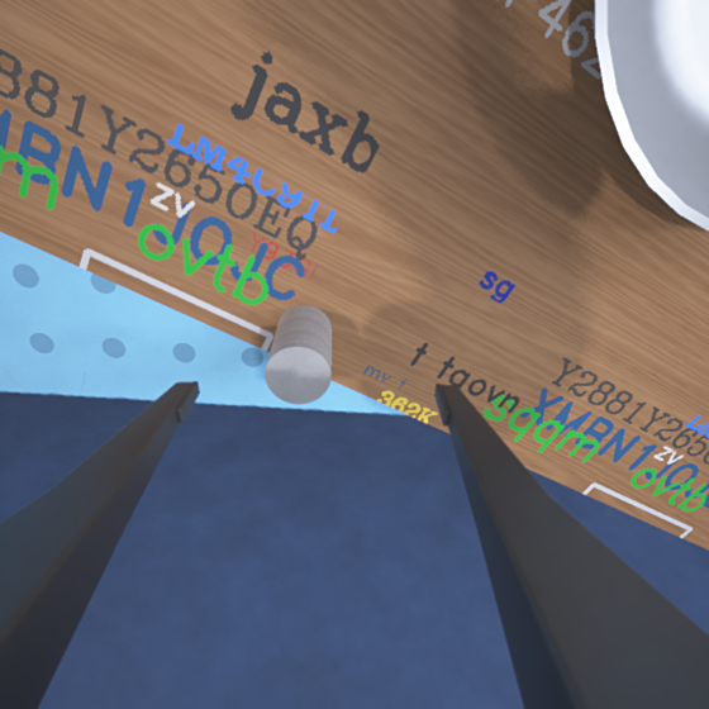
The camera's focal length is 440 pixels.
1. Robot: what's my move to pixel [134, 166] in my own frame, on all axes in cm? Number only. Count right and down and forward as positive.
(-6.9, -6.0, +5.9)
2. How far should the hand move laterally to line up with the cylinder in cm? Number only. Use signs: + is right.
-0.7
3. Which way is pixel [380, 82] from the fingertips, left or right, and how far in cm? Number only. Positive means right.
+2.1
4. what's the forward distance to the cylinder from the fingertips along the gripper's axis
Measure in cm. Number only.
1.8
